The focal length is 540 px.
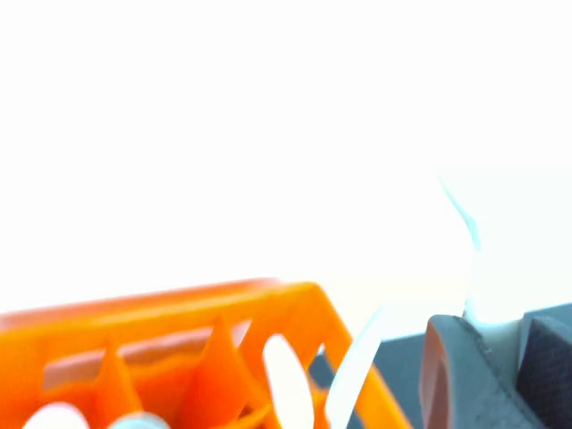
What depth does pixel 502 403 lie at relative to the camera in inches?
3.07

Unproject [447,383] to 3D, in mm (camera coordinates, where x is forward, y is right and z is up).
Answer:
(88, 27, -26)

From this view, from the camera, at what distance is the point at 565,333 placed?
101 mm

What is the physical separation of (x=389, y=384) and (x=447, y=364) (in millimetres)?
458

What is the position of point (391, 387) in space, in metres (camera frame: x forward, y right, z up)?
(0.524, 0.106, -0.159)

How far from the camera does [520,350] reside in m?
0.111

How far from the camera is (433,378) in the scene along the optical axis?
0.105 m

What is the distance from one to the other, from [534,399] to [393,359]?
465mm

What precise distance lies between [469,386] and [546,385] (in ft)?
0.087

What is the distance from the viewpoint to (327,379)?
49.0cm

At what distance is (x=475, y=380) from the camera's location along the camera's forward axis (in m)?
0.084

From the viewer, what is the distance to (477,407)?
77 millimetres

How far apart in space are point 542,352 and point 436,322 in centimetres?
1.9

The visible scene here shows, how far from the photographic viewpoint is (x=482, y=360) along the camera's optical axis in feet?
0.297
